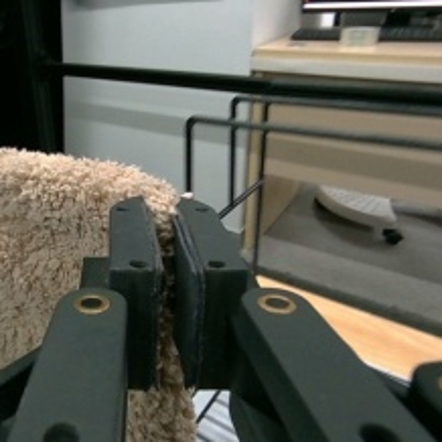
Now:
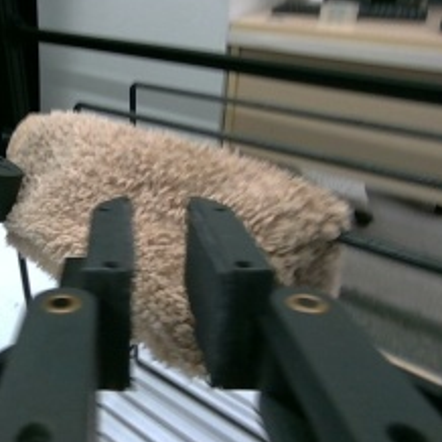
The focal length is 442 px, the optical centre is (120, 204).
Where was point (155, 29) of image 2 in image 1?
[178, 59]
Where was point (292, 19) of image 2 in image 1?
[314, 44]
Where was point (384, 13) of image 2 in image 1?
[401, 35]
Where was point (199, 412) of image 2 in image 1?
hidden
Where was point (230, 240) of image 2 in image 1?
on the gripper
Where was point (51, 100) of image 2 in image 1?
[75, 132]
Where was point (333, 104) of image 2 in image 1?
[360, 123]
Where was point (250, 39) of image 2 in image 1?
[274, 64]
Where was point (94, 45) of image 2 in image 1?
[123, 75]
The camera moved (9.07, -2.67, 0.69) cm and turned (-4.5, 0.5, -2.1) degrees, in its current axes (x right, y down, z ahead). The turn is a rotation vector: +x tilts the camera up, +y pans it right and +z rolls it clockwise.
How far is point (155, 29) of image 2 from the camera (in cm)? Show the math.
In image 1: (178, 59)
Lens distortion: small
Corrected for the turn = (178, 59) rotated by (4.5, -0.5, 2.1) degrees = (182, 22)
Shift in x = 182 - 155 = 27 px
Pixels from centre = 182 - 120 = 62 px
Depth = (focal length * move right - pixels from centre * move ahead) / shift = (442 * 9.07 - 62 * 0.69) / 27 = (4008.94 - 42.78) / 27 = 3966.16 / 27 = 146.9 cm
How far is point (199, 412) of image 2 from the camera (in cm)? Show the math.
In image 1: hidden, so can't triangulate
Estimated depth: about 36.8 cm
